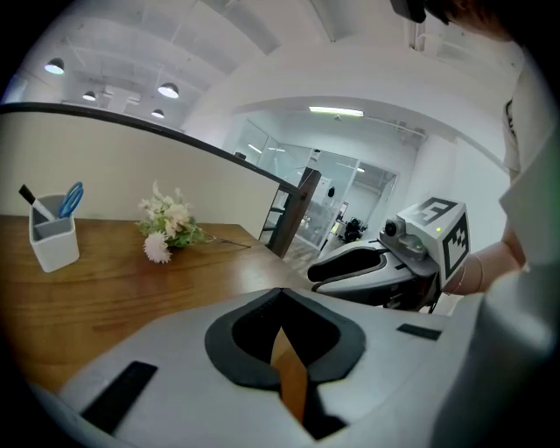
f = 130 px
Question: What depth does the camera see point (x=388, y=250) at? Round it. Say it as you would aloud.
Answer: Fourteen centimetres.

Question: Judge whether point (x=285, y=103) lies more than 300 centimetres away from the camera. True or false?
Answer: False.

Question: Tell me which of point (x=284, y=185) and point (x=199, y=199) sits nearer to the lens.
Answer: Point (x=199, y=199).

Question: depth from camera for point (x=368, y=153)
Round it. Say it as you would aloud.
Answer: Two hundred forty-seven centimetres.

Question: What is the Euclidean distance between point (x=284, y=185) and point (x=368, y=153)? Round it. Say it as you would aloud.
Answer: Two hundred seventy-nine centimetres.

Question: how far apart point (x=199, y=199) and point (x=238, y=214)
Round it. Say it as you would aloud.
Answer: Twenty-one centimetres.

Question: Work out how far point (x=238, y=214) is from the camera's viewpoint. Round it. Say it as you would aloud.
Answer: Sixty-two centimetres.

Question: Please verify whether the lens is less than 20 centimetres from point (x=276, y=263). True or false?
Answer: False.

